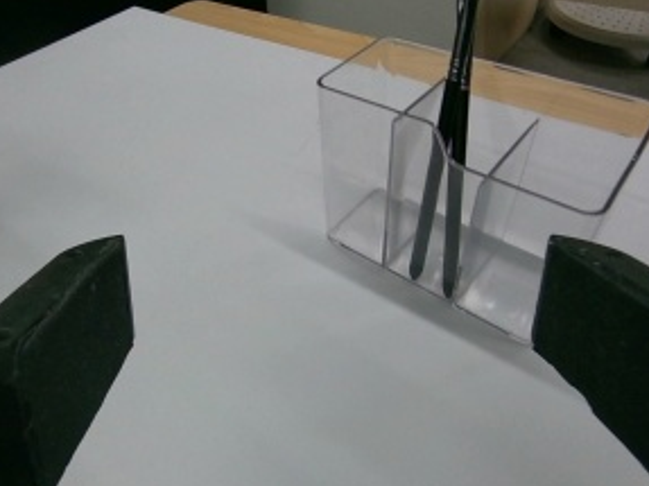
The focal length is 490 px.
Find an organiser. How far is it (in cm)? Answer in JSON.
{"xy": [559, 132], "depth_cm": 22.2}
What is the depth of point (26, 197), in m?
0.348
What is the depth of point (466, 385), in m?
0.219
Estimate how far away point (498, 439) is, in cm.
20.1
